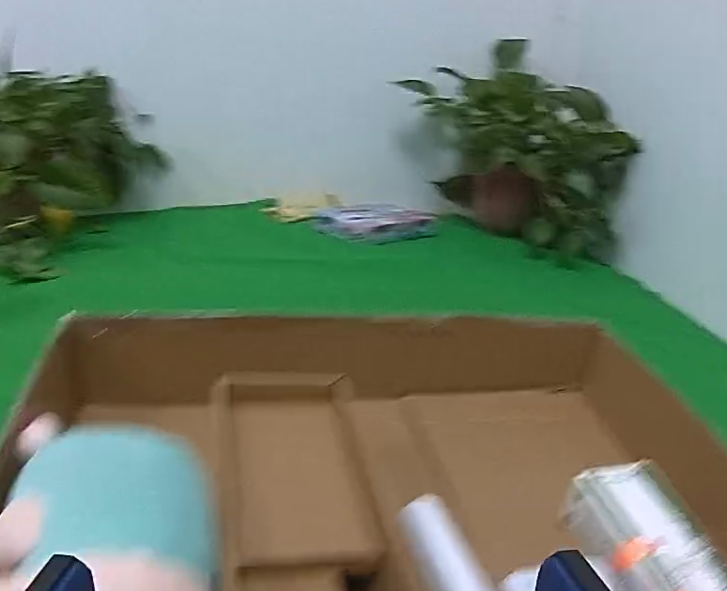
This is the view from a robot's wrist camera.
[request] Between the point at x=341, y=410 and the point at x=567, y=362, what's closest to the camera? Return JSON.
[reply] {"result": "point at x=341, y=410"}
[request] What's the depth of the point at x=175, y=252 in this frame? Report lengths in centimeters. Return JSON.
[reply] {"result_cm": 104.0}
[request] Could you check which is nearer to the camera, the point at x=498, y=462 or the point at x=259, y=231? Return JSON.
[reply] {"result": "point at x=498, y=462"}
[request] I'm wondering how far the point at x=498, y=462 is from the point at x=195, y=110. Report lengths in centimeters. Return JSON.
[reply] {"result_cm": 112.7}
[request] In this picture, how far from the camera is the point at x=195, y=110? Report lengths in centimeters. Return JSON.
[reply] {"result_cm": 129.0}
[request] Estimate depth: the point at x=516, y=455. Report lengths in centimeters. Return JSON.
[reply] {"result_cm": 48.1}
